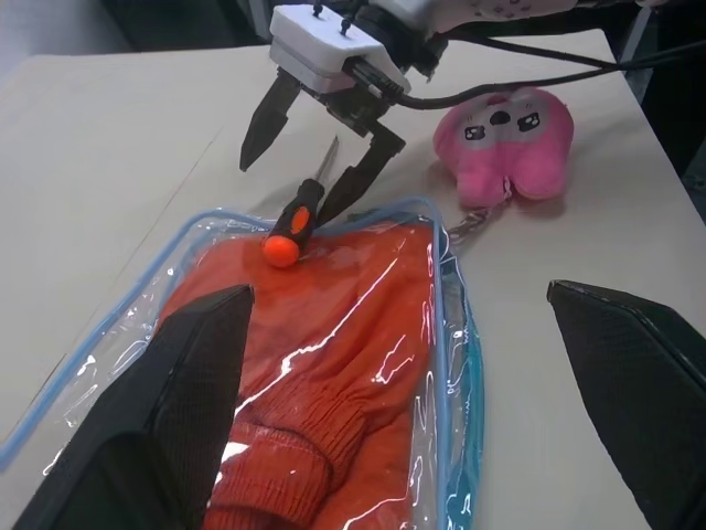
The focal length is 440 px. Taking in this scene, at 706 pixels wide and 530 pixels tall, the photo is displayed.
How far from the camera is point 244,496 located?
0.619 ft

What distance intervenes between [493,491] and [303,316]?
0.132 m

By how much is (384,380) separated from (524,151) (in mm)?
191

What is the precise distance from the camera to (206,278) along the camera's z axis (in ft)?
0.976

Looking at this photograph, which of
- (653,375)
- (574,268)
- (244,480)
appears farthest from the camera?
(574,268)

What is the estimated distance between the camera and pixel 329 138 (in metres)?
0.428

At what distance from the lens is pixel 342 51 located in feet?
0.730

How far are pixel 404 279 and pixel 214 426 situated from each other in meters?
0.200

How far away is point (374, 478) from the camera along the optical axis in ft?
0.655

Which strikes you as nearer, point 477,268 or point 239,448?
point 239,448

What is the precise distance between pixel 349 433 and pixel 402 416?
3.0cm

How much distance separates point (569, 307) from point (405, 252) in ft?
0.623

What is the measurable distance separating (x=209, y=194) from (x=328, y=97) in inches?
7.15

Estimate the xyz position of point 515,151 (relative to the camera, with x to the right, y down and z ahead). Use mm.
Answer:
(115, -82, 309)

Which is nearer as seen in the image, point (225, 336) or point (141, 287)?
point (225, 336)

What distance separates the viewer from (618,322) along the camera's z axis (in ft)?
0.251

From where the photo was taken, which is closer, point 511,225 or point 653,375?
point 653,375

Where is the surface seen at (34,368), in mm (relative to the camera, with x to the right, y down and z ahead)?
(-214, 68, 291)

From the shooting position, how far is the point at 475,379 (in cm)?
23.0

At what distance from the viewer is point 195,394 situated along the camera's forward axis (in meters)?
0.068

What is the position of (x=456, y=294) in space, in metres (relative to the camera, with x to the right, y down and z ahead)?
(0.063, 0.017, 0.269)

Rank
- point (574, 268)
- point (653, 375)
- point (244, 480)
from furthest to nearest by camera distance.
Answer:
1. point (574, 268)
2. point (244, 480)
3. point (653, 375)

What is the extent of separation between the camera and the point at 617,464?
7.7 centimetres
